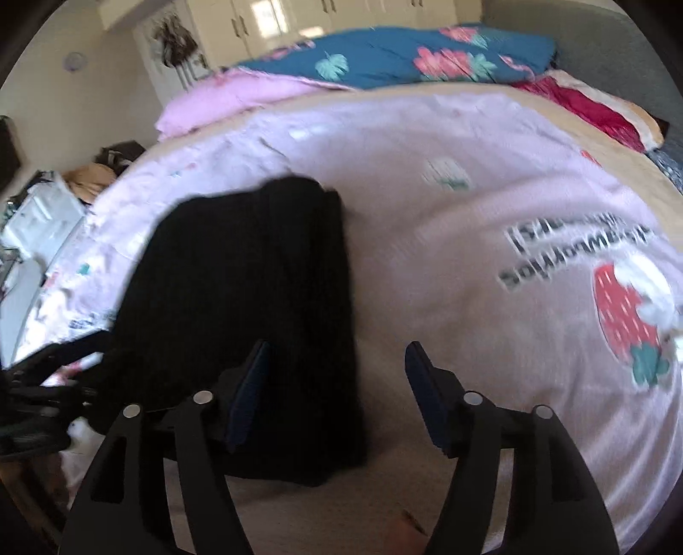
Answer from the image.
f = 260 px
Operator: What is the depth value of the spot at (465, 272)?
Options: 17.4 cm | 30.9 cm | 9.8 cm
Robot: 17.4 cm
Operator: Distance of the spot at (415, 160) relative to the spot at (465, 272)?
Options: 8.8 cm | 17.6 cm | 69.6 cm | 35.0 cm
Robot: 17.6 cm
Operator: Tell which is farther away: the spot at (563, 268) or the spot at (272, 122).
Options: the spot at (272, 122) | the spot at (563, 268)
Robot: the spot at (272, 122)
Operator: I'm trying to figure out how much farther back the spot at (258, 123) is than the spot at (415, 160). Any idea?
Options: 39.5 cm | 22.8 cm | 68.5 cm
Robot: 22.8 cm
Operator: What distance is the spot at (173, 295) from the camera at?
Options: 27.5 cm | 45.7 cm | 76.2 cm | 16.5 cm
Robot: 16.5 cm
